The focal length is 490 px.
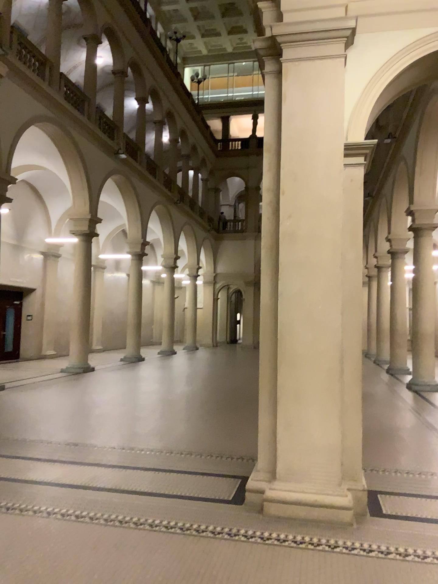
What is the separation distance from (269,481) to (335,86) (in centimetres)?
344

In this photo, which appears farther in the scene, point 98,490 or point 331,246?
point 98,490

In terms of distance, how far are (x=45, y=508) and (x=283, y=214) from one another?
320 centimetres

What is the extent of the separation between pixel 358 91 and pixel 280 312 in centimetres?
210

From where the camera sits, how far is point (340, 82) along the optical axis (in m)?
4.23

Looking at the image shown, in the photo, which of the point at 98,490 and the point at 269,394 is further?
the point at 98,490

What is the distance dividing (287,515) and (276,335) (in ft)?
4.80

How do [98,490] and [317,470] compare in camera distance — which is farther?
[98,490]

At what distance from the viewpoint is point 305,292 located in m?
4.14

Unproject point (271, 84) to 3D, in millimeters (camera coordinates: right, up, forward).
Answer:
(500, 1884, 4543)

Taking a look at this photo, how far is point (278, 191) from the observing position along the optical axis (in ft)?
14.1

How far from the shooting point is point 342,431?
400 cm

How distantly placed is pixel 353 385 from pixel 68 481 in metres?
2.84

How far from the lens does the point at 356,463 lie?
4.01 meters

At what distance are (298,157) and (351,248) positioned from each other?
3.02 feet

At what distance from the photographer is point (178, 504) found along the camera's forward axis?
165 inches

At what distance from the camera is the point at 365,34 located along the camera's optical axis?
14.3 ft

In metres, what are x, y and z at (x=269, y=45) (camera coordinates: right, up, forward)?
(0.47, 2.23, 4.50)

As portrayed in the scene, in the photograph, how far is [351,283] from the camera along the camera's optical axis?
4.20 metres

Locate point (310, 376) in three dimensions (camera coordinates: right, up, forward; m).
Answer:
(0.77, -0.76, 4.07)

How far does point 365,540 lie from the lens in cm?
360
